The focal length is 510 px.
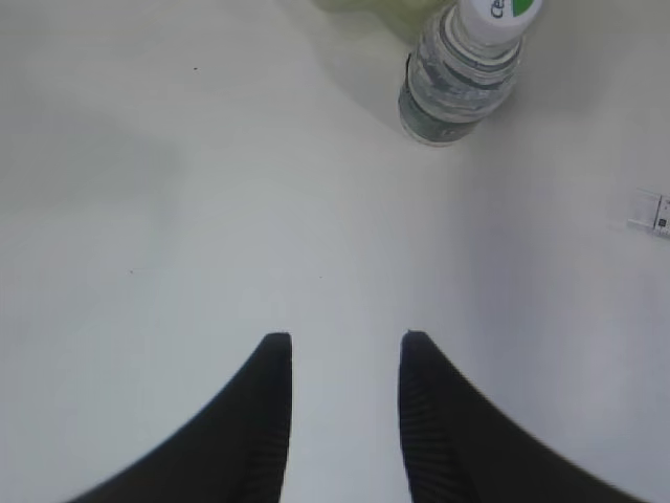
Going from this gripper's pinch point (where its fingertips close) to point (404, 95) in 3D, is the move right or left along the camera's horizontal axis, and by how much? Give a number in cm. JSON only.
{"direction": "right", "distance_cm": 4.3}

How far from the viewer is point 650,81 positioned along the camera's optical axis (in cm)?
38.1

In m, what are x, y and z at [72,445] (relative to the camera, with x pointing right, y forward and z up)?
(-0.200, 0.397, -0.161)

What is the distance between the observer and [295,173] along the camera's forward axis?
15.47 inches

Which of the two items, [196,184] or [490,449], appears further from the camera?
[196,184]

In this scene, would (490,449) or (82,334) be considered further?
(82,334)

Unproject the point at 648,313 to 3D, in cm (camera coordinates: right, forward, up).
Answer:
(22.7, 37.7, -5.8)

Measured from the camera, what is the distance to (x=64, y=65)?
405mm

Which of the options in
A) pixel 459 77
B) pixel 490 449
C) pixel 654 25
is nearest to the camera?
pixel 490 449

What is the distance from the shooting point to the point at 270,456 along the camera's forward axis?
0.301 feet

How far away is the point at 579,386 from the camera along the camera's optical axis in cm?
37.8

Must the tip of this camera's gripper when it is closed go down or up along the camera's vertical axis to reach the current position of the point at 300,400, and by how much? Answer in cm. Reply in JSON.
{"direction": "down", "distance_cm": 9.0}

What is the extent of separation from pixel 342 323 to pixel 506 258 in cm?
13.1

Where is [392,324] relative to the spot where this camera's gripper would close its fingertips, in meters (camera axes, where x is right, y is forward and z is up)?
(0.040, 0.266, -0.032)

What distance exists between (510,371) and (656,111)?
0.218 meters

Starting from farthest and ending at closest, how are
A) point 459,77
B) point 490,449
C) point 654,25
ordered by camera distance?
point 654,25, point 459,77, point 490,449

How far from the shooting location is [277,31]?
397mm

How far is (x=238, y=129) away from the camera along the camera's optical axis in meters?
0.396

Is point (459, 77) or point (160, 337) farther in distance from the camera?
point (160, 337)

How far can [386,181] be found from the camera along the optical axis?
0.389 meters

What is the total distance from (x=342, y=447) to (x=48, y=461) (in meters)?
0.226

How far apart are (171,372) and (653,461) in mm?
360

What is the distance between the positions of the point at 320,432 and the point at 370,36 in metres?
0.301

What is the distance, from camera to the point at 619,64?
1.256 ft

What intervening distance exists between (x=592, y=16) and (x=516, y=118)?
0.306 feet

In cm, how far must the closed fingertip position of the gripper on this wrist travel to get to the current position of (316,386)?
28.0

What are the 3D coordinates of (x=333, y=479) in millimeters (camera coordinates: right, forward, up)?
(-1, 385, -182)
